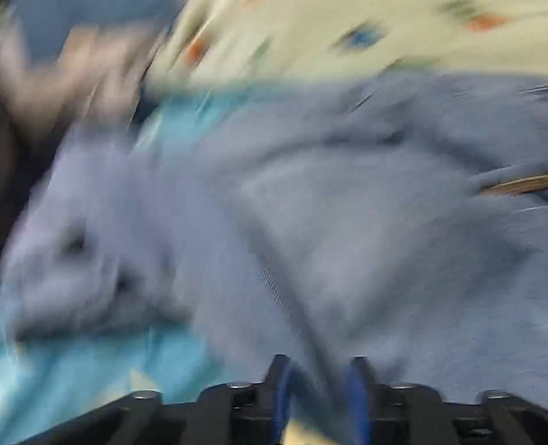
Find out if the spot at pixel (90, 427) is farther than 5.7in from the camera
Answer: No
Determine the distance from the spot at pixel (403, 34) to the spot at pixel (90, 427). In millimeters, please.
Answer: Roughly 546mm.
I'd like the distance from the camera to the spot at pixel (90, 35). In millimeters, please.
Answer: Approximately 1206mm.
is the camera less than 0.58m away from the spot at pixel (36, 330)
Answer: Yes
